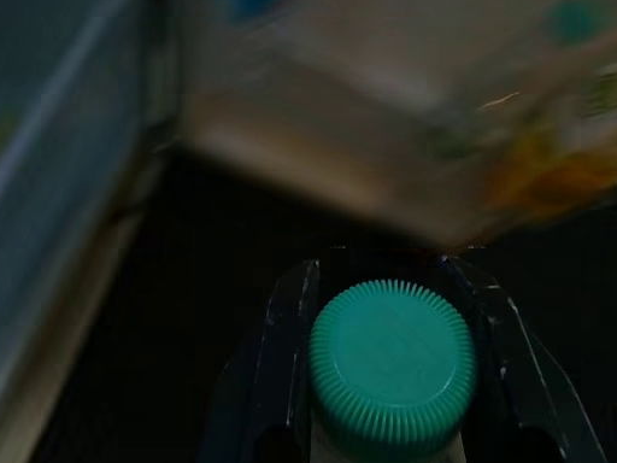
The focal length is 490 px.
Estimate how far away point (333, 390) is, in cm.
7.4
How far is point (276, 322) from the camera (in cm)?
7.9
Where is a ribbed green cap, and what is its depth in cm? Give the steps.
Location: (393, 368)
Opposite edges: (311, 375), (475, 375)
Size in the image = 475 - 311 = 164 px
Real size ≈ 2.6 cm
Depth = focal length · real size / size in the image = 490 · 2.6 / 164 = 7.8 cm
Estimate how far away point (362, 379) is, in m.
0.075
